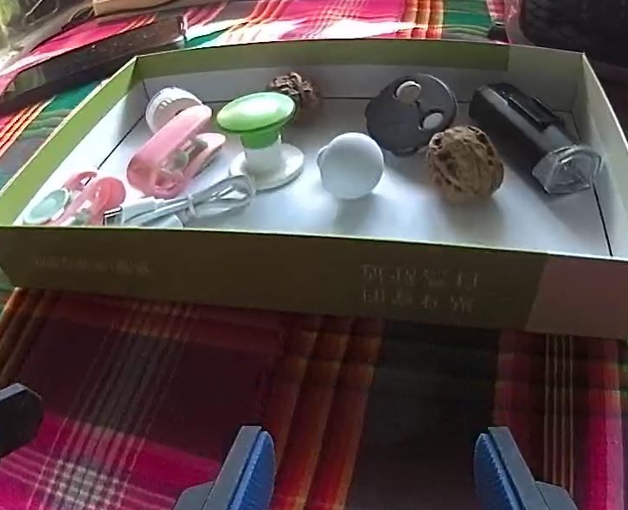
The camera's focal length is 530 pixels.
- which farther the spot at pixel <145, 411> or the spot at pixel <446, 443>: The spot at pixel <145, 411>
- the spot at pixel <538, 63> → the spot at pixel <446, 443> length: 7.4 inches
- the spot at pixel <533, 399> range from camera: 5.5 inches
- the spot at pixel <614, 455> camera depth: 4.8 inches
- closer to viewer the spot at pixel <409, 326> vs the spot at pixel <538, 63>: The spot at pixel <409, 326>
